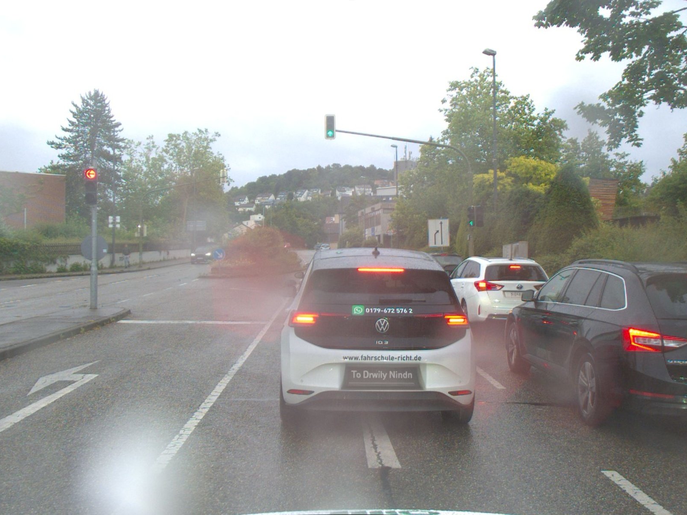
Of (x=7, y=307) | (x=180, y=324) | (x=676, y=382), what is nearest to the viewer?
(x=676, y=382)

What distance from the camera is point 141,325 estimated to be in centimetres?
1429

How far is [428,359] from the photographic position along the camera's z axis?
572 centimetres

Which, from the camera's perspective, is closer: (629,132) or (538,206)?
(629,132)

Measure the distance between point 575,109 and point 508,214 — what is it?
599 inches

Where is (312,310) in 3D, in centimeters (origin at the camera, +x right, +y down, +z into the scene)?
(-26, 43, 583)

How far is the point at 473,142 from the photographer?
185ft

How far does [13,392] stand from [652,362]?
6424mm

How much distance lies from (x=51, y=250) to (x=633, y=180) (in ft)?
202

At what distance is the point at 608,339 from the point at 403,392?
184 centimetres

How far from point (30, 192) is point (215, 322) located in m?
70.3

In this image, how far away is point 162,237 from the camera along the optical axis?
71.0m

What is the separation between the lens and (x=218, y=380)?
329 inches

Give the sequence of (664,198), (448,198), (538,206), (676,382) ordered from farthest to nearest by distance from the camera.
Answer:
(448,198) > (538,206) > (664,198) > (676,382)

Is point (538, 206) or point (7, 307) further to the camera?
point (538, 206)

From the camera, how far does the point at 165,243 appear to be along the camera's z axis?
6652 cm

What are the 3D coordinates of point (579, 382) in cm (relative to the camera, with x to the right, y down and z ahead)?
(235, 119, 691)

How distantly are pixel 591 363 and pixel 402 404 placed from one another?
1913 millimetres

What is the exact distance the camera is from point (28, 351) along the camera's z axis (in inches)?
410

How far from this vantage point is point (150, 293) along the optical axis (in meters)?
24.6

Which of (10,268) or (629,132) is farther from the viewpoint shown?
(10,268)

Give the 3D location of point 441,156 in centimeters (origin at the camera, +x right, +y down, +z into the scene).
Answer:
(828, -812, 5842)

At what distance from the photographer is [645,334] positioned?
223 inches
